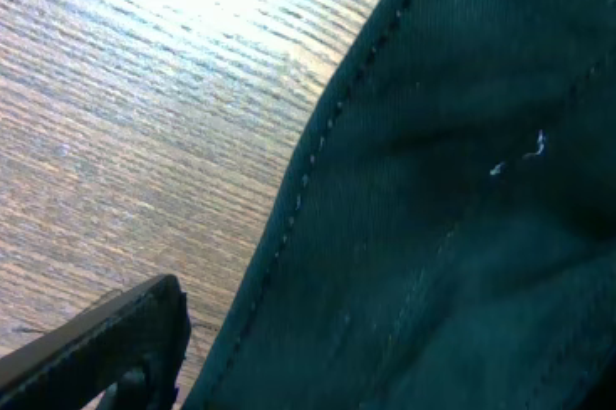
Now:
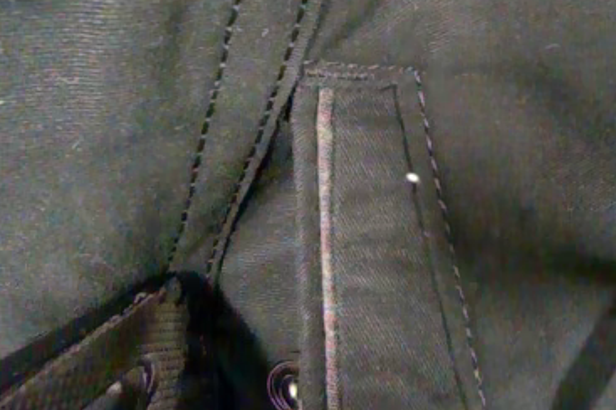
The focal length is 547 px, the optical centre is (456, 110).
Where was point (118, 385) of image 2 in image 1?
on the gripper
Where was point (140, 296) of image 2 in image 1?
on the gripper
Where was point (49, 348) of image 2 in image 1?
on the gripper
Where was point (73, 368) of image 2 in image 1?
on the gripper
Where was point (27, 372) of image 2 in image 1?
on the gripper
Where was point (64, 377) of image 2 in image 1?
on the gripper
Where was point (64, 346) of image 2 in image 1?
on the gripper
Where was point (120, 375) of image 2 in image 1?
on the gripper
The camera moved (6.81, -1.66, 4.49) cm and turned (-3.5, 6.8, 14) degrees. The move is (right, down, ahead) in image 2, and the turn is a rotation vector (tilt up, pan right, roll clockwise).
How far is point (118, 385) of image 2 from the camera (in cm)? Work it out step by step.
Match in image 1: it moves with the camera, so can't triangulate
Depth by eye ≈ 8.1 cm
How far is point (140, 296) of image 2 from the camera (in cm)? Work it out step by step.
Match in image 1: it moves with the camera, so can't triangulate
Depth by eye ≈ 8.2 cm
